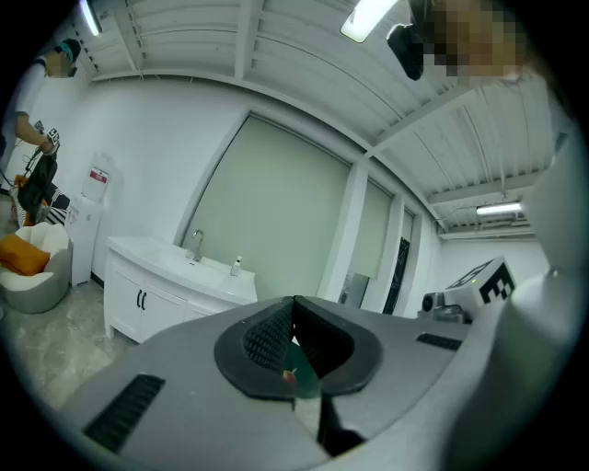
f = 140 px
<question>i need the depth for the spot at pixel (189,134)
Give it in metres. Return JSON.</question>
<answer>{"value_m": 1.057}</answer>
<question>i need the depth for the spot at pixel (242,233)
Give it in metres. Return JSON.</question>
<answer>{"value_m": 1.364}</answer>
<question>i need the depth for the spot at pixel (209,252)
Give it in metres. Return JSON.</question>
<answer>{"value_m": 1.242}</answer>
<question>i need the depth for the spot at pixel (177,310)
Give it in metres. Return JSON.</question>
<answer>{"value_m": 0.608}</answer>
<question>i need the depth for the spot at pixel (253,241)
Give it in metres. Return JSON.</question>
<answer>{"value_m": 1.399}</answer>
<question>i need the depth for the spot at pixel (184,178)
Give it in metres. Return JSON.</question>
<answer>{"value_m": 1.049}</answer>
